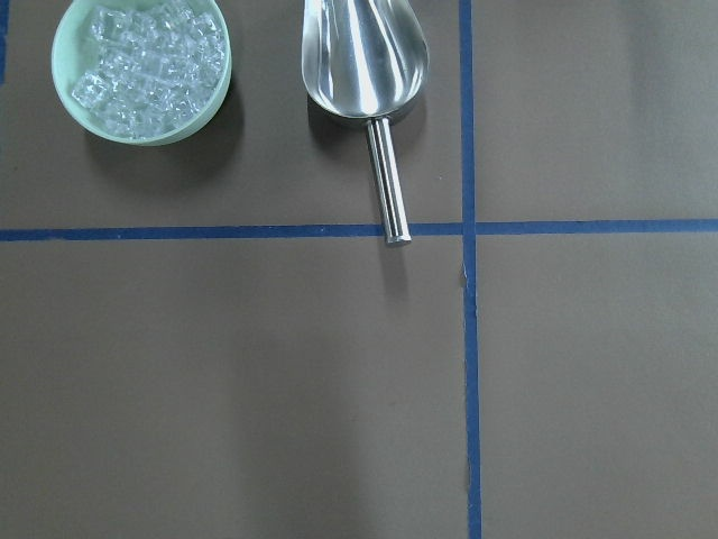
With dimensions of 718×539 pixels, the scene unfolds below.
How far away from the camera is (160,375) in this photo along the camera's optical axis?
0.420 metres

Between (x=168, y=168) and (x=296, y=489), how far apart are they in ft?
0.918

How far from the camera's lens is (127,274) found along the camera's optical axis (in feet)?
1.404

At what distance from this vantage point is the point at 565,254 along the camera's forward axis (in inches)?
16.18

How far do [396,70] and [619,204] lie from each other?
0.206 metres

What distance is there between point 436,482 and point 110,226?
33.6 centimetres

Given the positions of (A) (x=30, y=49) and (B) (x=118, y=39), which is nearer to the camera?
(B) (x=118, y=39)

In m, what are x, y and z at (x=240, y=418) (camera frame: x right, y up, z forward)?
(-0.096, -0.120, 0.414)

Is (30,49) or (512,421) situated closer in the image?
(512,421)

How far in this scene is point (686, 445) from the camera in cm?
39.5

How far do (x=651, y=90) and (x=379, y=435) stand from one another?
35.2 centimetres

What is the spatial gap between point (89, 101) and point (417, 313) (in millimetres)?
302

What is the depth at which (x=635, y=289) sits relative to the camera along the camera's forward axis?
40.6 centimetres

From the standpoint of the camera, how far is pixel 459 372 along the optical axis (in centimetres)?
40.8

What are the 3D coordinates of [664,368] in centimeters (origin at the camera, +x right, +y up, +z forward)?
(23.5, -7.8, 40.0)

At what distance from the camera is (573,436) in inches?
15.74

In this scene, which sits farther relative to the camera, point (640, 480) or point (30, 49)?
point (30, 49)

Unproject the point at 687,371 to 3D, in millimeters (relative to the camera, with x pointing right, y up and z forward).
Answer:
(252, -80, 399)

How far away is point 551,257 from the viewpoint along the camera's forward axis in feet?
1.349

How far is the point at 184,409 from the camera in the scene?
0.417m

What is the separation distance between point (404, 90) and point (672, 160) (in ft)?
0.725
